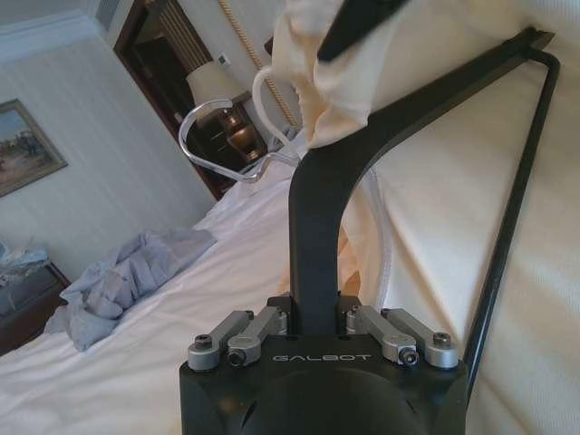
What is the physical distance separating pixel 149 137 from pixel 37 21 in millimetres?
1232

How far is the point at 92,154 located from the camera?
309.9 centimetres

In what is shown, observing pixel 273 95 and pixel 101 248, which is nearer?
pixel 273 95

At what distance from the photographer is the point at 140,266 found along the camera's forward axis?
829 mm

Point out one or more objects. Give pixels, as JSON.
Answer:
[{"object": "metal hook", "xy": [212, 166]}]

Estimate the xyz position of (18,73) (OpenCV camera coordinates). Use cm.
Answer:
(-219.0, -119.3, 284.1)

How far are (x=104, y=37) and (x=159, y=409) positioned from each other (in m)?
3.812

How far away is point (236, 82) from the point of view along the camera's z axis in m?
2.401

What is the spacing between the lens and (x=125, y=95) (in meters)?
3.335

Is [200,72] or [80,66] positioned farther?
[80,66]

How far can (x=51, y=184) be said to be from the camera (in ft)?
9.426

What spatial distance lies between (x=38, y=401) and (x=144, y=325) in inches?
8.02

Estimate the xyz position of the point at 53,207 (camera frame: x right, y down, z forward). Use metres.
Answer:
(-1.922, -0.118, 2.864)

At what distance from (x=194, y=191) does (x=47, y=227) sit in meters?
1.305

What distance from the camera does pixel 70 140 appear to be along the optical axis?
3005 millimetres

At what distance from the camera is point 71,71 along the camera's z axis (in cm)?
307.7

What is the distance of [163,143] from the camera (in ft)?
11.490

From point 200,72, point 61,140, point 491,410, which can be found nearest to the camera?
point 491,410
